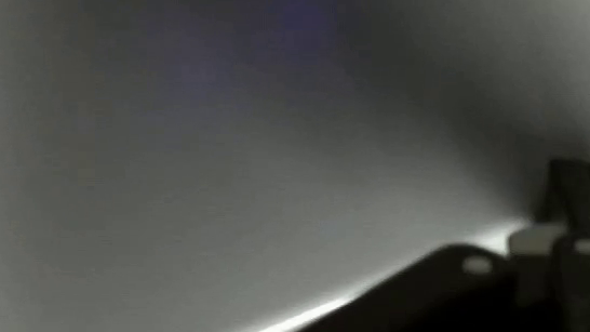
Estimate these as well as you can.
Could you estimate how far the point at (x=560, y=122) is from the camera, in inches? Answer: 7 inches
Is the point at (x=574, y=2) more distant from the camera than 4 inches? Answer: yes
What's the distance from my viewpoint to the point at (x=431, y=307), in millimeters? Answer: 108 millimeters
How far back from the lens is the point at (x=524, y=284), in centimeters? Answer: 12 centimeters
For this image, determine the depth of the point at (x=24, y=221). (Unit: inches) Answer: 7 inches
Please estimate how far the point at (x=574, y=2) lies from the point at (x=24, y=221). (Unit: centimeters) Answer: 13 centimeters
